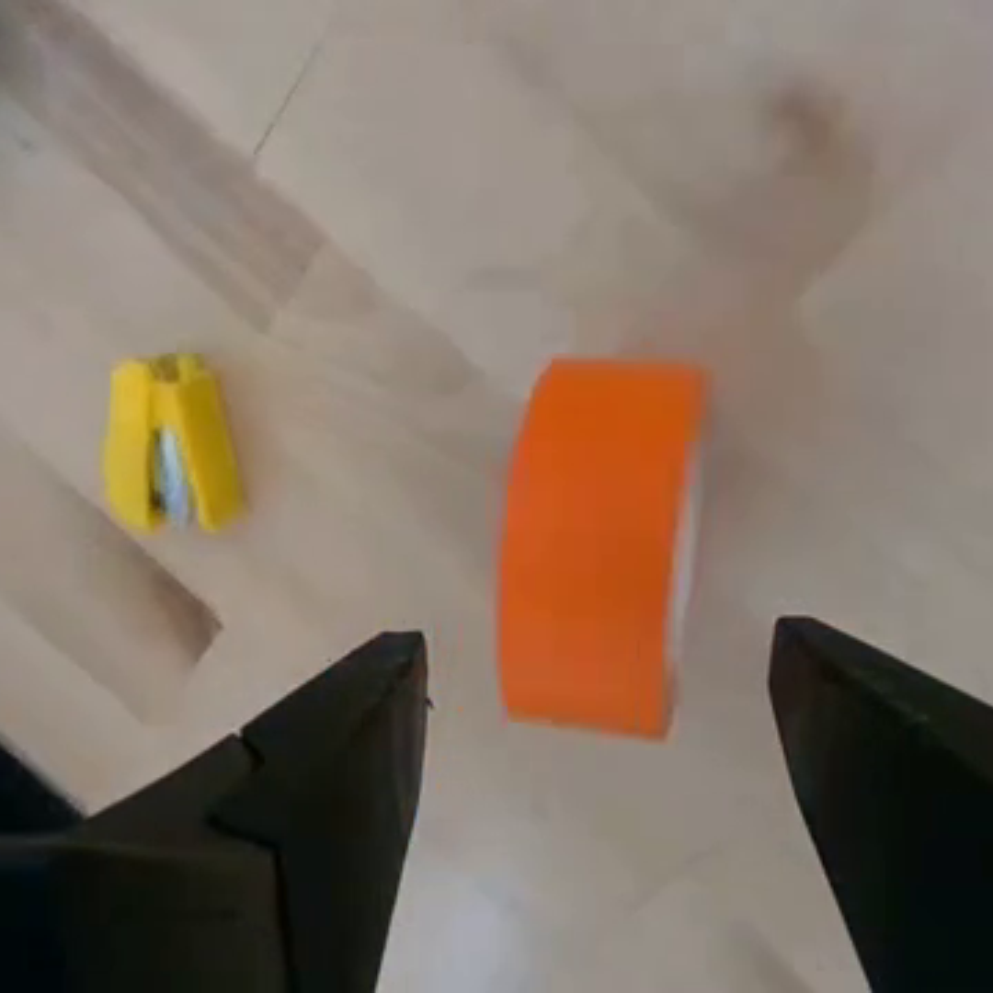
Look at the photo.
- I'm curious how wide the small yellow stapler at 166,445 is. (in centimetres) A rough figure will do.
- 3 centimeters
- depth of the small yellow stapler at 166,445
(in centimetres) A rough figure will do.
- 19 centimeters
